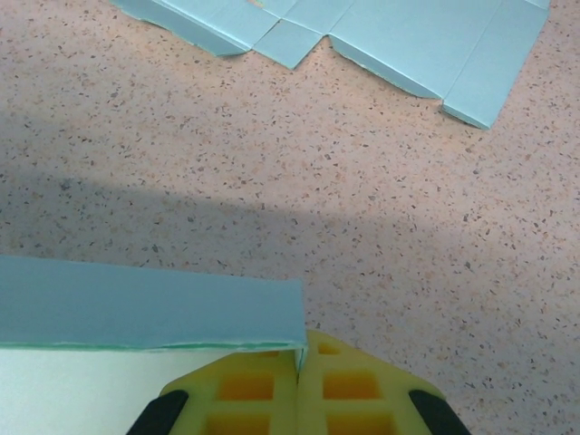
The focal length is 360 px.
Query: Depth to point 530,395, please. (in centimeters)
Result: It's about 19.4 cm away.
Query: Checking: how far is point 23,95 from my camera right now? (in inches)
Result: Depth: 9.4 in.
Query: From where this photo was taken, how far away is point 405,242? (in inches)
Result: About 8.7 in.
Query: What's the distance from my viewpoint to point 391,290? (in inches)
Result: 8.2 in.
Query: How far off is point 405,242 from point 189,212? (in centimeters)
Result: Just about 13.5 cm.
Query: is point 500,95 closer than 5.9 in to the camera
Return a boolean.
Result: False
